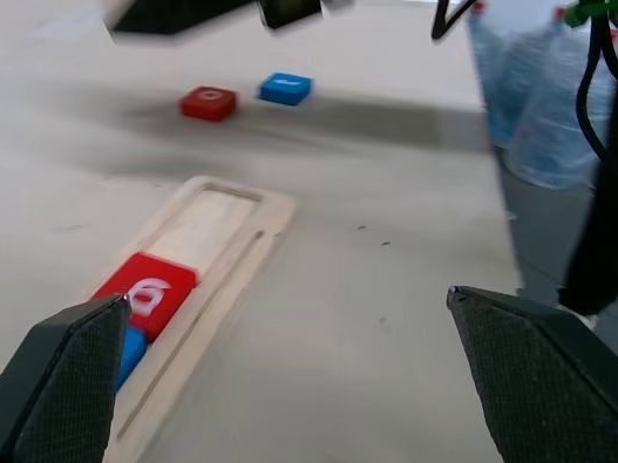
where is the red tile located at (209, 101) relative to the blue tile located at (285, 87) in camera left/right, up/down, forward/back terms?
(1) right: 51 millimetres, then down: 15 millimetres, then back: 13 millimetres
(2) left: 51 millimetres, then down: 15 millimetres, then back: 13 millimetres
2
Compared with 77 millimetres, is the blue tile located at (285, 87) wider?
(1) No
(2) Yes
1
